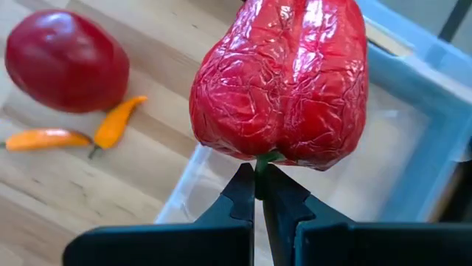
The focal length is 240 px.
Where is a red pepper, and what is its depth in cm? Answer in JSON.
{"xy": [284, 82], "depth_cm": 8.7}
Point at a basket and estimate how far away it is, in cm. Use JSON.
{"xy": [413, 140], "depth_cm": 21.9}
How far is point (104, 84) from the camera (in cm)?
15.8
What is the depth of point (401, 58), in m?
0.19
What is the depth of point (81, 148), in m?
0.20
